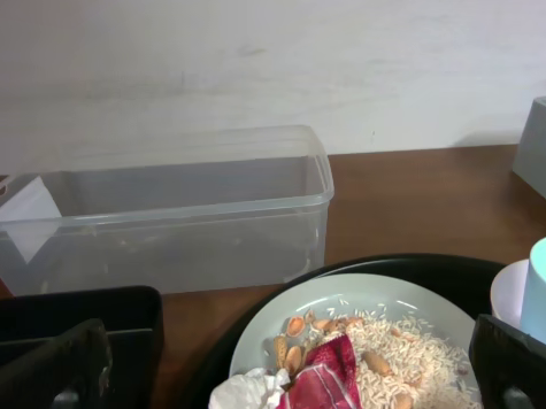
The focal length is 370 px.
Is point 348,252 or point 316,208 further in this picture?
point 348,252

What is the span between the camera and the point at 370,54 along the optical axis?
54.5 cm

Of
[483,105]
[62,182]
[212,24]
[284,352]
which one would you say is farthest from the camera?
[483,105]

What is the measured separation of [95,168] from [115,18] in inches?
8.66

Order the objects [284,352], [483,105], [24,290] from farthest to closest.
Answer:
1. [483,105]
2. [24,290]
3. [284,352]

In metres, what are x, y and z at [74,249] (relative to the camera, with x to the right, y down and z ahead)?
(-0.168, 0.039, 0.324)

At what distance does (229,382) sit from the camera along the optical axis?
21.0 centimetres

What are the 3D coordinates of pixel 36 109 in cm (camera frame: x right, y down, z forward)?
(-36.6, -14.7, 59.5)

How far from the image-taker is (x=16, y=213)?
375 mm

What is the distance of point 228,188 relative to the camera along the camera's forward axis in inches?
19.22

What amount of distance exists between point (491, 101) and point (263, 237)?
47.5 centimetres

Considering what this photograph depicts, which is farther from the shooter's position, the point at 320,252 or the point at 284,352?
the point at 320,252

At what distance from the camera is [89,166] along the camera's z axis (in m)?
0.472

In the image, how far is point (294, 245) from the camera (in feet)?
1.101

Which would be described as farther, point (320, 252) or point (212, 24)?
point (212, 24)

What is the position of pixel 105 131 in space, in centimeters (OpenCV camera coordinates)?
(-26.8, -11.7, 61.2)

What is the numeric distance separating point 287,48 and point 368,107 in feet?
0.506

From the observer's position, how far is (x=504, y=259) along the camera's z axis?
36.2 centimetres

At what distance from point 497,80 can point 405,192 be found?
25.3 centimetres

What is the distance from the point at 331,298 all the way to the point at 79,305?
209mm

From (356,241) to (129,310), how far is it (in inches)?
9.32

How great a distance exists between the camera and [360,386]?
0.229 meters

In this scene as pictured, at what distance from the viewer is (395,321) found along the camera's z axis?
0.293 m
